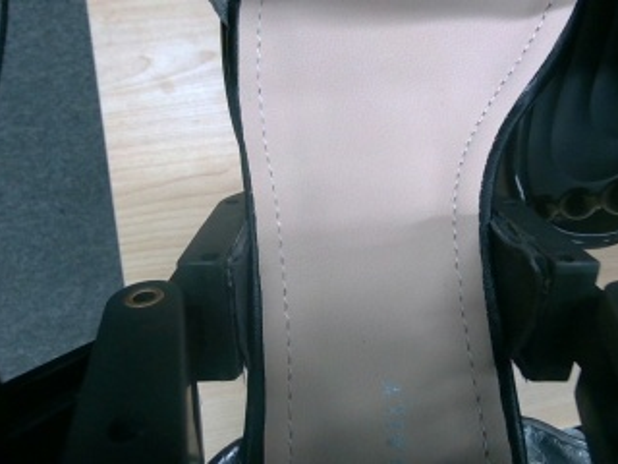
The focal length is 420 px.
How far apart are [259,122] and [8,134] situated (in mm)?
1093

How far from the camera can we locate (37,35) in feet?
3.14

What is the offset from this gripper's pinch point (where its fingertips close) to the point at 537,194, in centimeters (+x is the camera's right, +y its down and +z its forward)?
(12.1, -1.7, 12.7)

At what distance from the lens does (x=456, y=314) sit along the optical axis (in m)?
0.09

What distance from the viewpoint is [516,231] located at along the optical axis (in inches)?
3.39

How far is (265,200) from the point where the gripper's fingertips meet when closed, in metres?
0.03

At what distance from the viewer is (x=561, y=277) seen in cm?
7.2

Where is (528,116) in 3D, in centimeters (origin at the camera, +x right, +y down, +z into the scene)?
(12.0, -6.3, 22.2)

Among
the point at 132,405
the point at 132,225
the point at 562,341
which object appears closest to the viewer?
the point at 132,405

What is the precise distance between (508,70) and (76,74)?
108.4 cm

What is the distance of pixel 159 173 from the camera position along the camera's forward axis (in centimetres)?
33.2

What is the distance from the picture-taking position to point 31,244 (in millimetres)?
957

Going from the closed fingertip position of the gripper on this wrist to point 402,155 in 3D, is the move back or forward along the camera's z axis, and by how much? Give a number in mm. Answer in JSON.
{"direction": "back", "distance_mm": 18}

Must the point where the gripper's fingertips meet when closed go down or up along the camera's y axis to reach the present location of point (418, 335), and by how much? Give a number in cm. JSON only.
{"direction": "down", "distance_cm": 2.7}

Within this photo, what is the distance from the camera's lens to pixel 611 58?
219 mm

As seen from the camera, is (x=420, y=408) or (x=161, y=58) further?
(x=161, y=58)

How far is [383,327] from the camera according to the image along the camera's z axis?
8.9 cm

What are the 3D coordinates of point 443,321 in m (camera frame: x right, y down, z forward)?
(0.029, 0.019, 0.088)

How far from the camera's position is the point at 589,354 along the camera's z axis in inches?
2.87

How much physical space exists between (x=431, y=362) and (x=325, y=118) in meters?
0.06

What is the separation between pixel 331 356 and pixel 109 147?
302 mm

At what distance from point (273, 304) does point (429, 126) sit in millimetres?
51

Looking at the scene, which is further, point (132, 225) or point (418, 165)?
point (132, 225)

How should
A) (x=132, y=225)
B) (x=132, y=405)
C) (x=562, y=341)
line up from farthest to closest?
(x=132, y=225)
(x=562, y=341)
(x=132, y=405)

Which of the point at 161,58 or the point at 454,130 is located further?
the point at 161,58

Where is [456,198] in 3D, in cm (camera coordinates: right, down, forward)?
(3.2, -0.7, 8.9)

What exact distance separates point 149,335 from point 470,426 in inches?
2.56
